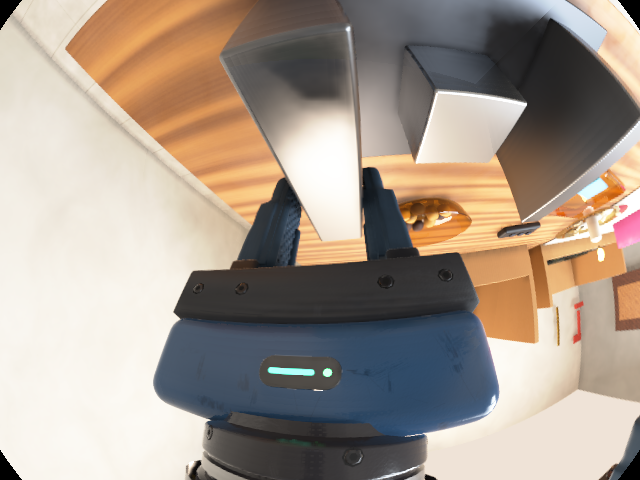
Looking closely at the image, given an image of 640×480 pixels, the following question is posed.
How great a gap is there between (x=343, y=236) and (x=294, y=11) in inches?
5.20

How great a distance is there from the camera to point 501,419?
1383mm

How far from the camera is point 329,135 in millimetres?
64

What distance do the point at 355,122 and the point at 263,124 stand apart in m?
0.03

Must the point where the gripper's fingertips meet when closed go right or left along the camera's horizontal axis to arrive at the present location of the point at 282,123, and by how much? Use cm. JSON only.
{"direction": "left", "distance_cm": 1.7}

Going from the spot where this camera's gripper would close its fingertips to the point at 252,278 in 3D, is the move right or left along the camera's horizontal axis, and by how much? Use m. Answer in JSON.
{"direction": "left", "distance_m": 0.028}

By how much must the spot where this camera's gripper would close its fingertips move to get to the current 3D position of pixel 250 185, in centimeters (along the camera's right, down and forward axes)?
(-9.7, -3.8, 13.6)

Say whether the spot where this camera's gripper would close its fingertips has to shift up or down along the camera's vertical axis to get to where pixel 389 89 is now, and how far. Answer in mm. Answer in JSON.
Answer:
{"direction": "up", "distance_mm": 69}

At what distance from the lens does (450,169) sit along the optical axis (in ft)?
0.85

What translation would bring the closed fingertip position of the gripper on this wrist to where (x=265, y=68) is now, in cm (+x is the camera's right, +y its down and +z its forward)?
(-1.9, -0.5, -10.9)

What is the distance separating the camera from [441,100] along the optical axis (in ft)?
0.27

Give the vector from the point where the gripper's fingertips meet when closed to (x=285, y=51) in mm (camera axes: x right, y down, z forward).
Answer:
(-14, -7, -113)

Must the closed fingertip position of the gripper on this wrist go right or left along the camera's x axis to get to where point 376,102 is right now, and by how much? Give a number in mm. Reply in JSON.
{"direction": "right", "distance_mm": 34}

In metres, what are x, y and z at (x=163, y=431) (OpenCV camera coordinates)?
(-0.909, 1.112, 0.782)

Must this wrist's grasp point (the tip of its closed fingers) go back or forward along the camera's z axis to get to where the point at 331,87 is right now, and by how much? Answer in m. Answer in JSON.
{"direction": "back", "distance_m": 0.103}

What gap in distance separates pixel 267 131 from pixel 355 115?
26mm

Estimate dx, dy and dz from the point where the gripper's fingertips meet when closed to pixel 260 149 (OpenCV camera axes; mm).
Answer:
(-68, -60, 71)

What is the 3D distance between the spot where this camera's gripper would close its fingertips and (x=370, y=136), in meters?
0.07

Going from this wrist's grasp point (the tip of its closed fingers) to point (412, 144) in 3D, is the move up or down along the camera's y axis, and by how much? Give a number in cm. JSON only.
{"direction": "up", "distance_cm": 2.7}

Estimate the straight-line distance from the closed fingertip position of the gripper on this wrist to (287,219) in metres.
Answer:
0.05
